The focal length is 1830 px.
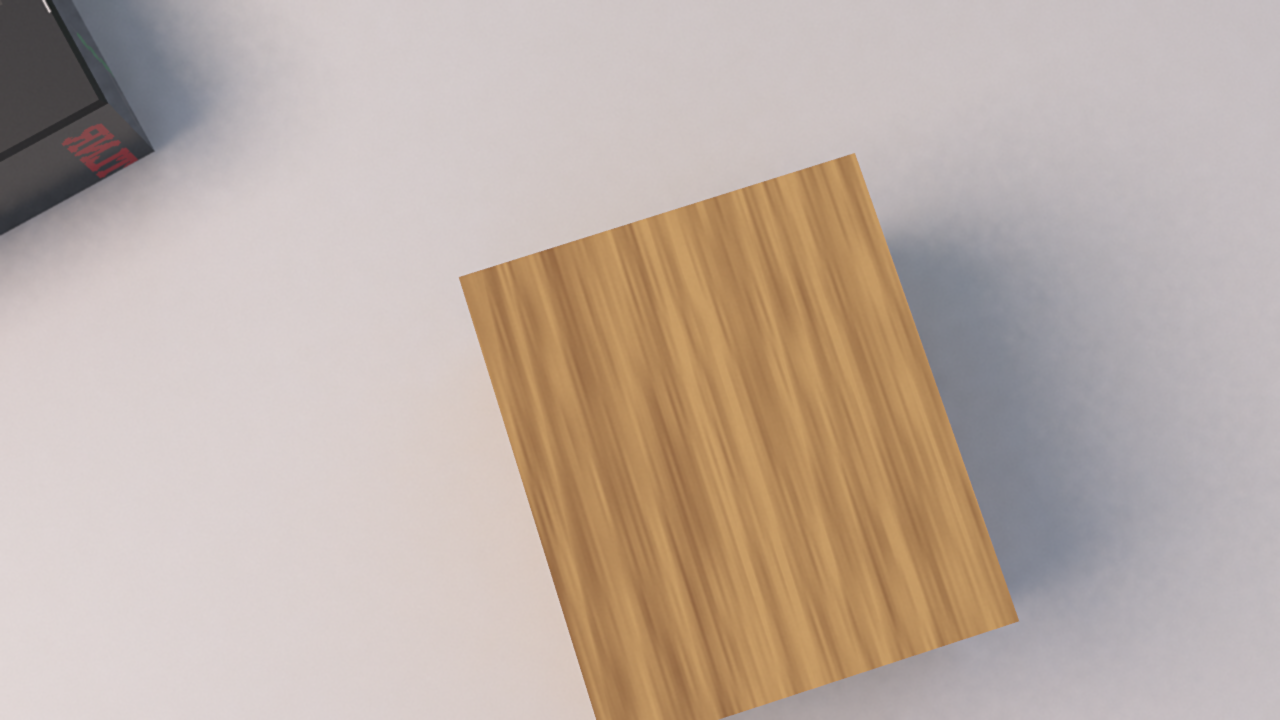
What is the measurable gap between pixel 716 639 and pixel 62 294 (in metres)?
0.116

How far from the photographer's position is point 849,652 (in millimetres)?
214

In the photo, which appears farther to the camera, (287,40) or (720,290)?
(287,40)

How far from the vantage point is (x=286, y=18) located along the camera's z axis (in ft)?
0.900

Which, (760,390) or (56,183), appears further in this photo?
(56,183)

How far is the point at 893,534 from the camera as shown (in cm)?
21.7

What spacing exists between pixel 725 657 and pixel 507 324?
4.8 cm

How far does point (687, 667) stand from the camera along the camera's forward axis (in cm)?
21.4

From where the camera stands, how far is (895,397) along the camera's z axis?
0.219 meters

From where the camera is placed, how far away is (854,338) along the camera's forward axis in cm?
22.0

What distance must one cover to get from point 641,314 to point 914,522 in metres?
0.041

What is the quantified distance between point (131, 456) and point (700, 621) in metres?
0.096

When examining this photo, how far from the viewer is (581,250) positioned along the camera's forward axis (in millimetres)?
222

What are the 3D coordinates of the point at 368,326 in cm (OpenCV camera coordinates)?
(-4.0, -0.5, 26.7)

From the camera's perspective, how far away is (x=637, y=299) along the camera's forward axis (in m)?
0.221

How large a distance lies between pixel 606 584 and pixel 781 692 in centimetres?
2.4

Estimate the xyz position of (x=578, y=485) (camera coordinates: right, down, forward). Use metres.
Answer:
(-0.007, 0.015, 0.218)

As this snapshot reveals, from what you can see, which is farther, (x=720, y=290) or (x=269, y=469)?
(x=269, y=469)

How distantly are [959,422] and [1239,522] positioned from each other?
42 millimetres

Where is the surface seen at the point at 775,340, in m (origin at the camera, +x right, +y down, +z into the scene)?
(0.016, -0.002, 0.220)

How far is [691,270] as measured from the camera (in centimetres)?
22.2
